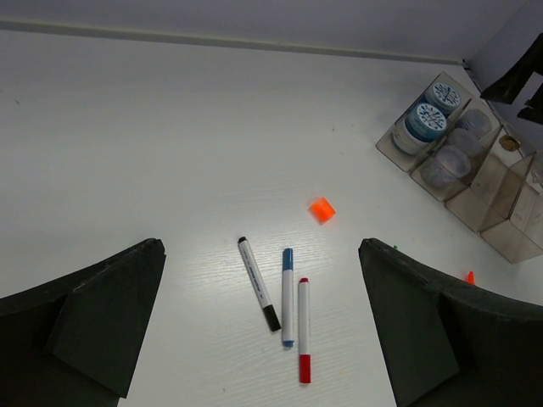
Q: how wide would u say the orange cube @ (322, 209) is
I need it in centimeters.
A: Around 3.0 centimeters, I'd say.
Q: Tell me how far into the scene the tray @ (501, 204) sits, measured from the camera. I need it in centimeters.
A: The depth is 58.3 centimeters.
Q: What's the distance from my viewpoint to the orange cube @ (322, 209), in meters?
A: Depth: 0.480 meters.
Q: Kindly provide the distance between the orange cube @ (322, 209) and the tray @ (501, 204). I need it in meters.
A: Somewhere around 0.348 meters.
